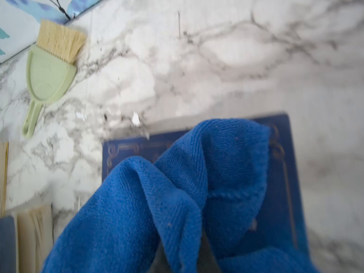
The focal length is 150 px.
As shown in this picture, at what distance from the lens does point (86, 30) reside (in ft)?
0.638

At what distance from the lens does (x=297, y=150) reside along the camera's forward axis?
3.64 inches

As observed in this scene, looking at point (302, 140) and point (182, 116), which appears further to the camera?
point (182, 116)

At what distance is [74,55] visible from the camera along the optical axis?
189 millimetres

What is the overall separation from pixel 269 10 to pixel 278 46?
0.089 feet

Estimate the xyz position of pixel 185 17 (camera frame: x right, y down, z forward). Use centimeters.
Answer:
(0.3, -9.7, 13.5)

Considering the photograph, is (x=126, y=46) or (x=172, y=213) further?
(x=126, y=46)

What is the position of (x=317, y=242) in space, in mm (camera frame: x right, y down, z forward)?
(73, 53, 85)

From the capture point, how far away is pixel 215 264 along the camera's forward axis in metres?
0.061

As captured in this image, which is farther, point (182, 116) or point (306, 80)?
point (182, 116)

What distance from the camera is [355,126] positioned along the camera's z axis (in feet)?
0.274

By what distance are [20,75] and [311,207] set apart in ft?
1.355

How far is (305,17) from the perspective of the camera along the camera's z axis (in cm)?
9.8

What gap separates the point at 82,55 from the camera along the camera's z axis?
191 millimetres

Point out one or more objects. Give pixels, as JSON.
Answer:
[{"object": "bunched blue cloth", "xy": [172, 201]}]

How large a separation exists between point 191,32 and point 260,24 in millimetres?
52

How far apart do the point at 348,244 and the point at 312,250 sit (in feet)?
0.052

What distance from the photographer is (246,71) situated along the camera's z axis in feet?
0.357
